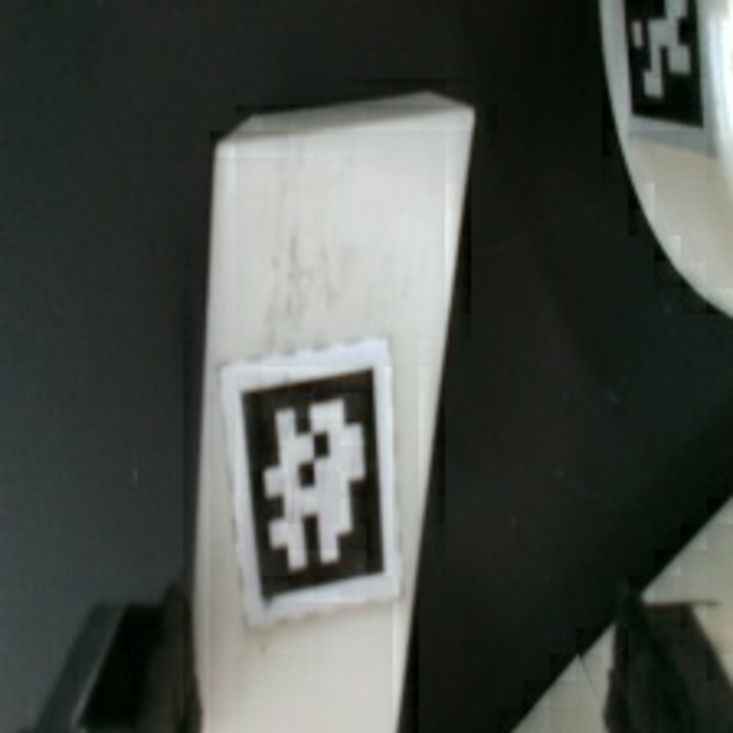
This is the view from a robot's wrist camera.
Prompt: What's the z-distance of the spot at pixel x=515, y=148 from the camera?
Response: 10.8 cm

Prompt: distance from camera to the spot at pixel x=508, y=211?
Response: 11.0 cm

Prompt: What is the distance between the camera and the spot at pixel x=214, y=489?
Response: 7.7 cm

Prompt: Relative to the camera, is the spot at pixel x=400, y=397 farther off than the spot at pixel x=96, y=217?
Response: no

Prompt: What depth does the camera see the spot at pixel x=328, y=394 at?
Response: 7.5 cm

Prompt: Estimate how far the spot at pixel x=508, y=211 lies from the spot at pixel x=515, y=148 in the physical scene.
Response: 0.7 cm

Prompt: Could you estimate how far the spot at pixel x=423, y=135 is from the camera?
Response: 7.0 cm

